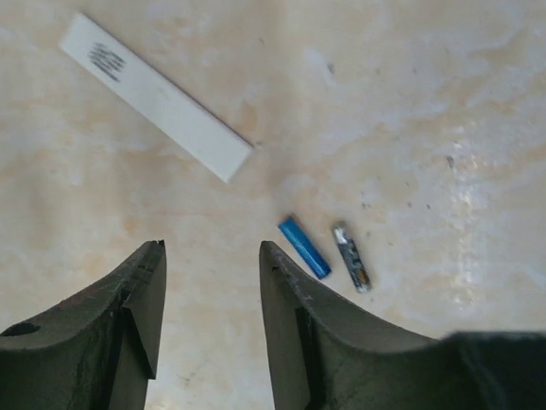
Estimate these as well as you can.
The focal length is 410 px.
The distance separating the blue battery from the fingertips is 11.3cm.
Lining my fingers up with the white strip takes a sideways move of 4.8cm left.
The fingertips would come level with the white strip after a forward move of 14.7cm.
